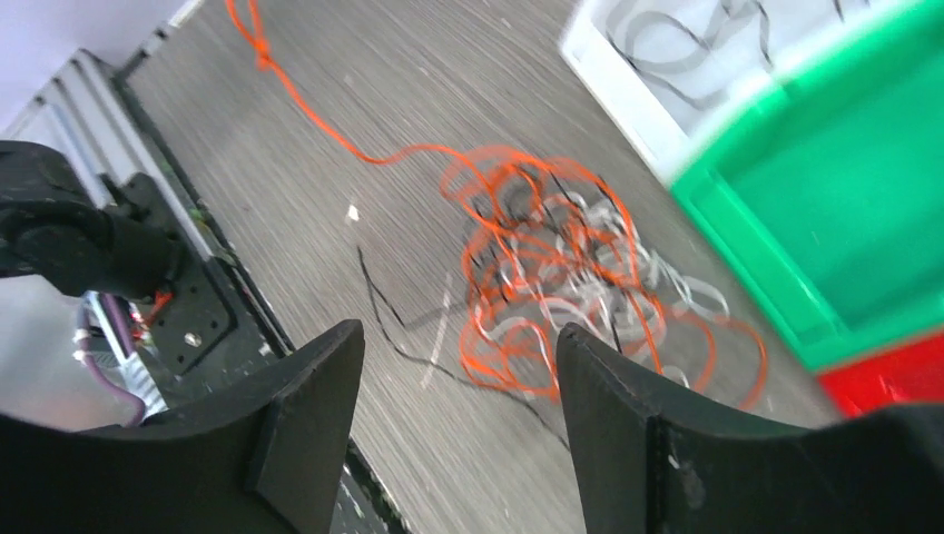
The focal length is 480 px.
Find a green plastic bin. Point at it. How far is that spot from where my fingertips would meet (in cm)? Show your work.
Where the fingertips would meet: at (456, 331), depth ~ 14.9 cm
Green plastic bin: at (810, 189), depth ~ 27.5 cm
Forward = object depth - fingertip depth = 27.5 - 14.9 = 12.6 cm
Right of the fingertips ~ 20.2 cm
Down from the fingertips ~ -6.6 cm
Distance = sqrt(forward**2 + right**2 + down**2) = sqrt(12.6**2 + 20.2**2 + (-6.6)**2) = 24.7 cm
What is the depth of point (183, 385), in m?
0.384
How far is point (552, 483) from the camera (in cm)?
28.7
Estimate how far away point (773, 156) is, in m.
0.281
